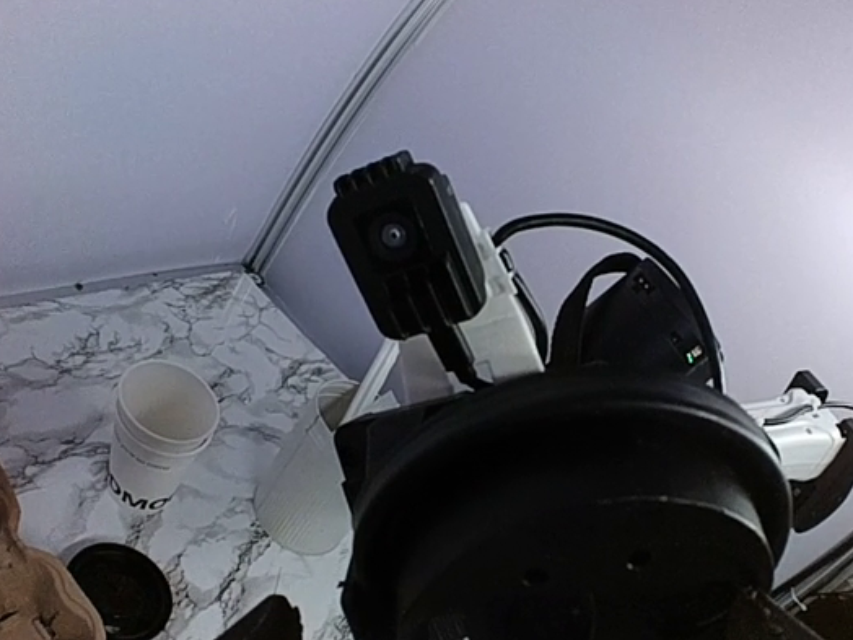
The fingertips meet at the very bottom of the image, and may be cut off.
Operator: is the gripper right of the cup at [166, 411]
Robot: Yes.
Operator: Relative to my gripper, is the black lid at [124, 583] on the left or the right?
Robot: Left.
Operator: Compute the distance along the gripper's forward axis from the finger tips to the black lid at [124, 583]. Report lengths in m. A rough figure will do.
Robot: 0.17 m.
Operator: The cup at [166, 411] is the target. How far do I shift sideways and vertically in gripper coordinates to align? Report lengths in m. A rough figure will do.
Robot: Left 0.30 m; down 0.14 m.
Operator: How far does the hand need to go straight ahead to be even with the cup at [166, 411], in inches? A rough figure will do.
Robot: 11 in.
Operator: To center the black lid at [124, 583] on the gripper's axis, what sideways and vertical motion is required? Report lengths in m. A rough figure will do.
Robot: Left 0.31 m; down 0.23 m.
